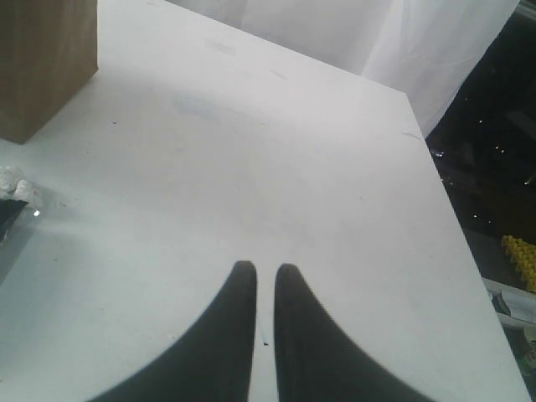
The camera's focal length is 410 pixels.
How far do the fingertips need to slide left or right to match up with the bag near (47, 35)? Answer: To be in line with the bag near (47, 35), the fingertips should slide 16.5 cm to the left.
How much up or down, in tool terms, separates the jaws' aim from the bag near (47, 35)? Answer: The tool-frame vertical offset from the gripper line to the bag near (47, 35) comes out to 6.7 cm up.
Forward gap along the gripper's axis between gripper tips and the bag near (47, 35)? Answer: In the gripper's forward direction, the gap from the tips to the bag near (47, 35) measures 24.0 cm.
